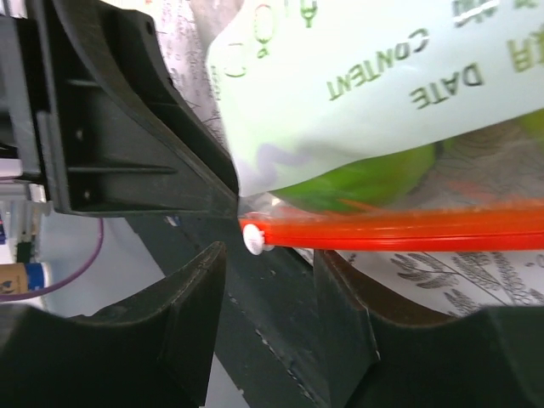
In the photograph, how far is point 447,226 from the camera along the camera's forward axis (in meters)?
0.101

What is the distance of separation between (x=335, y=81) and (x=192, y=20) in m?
0.236

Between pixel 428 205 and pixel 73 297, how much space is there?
23.26 inches

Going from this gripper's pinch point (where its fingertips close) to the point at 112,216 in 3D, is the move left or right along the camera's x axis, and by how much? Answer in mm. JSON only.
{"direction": "left", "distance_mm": 78}

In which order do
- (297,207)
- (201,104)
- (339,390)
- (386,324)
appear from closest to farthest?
1. (386,324)
2. (339,390)
3. (297,207)
4. (201,104)

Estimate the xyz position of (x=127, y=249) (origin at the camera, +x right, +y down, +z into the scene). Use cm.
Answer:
(-16.5, 4.8, 38.0)

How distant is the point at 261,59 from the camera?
0.291ft

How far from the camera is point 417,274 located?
14.9 centimetres

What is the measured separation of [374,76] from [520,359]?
0.059 m

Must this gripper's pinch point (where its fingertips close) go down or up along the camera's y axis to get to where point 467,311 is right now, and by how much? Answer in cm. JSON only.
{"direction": "down", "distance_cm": 2.3}

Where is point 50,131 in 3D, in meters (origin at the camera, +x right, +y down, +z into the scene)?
(-0.099, -0.034, 0.147)

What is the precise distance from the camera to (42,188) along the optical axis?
0.509ft

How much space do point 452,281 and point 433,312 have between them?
0.244ft

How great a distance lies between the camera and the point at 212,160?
186 millimetres

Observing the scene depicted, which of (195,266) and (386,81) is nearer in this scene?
(386,81)

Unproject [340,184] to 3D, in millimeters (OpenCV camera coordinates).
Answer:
(21, -7, 104)

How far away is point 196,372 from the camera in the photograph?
0.093m

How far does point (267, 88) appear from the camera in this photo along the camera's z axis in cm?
9.1

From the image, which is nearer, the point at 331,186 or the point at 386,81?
the point at 386,81

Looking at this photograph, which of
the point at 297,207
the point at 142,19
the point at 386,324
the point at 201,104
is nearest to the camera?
the point at 386,324

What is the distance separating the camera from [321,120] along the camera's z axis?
0.084 metres

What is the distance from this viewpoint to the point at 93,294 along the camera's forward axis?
0.478 metres

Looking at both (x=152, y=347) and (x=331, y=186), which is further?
(x=331, y=186)

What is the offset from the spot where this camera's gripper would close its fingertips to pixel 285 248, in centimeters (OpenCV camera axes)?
(0.9, 0.6, 5.9)

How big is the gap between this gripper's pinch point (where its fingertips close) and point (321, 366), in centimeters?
8.9

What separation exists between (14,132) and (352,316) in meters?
0.171

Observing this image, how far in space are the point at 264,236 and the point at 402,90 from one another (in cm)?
9.0
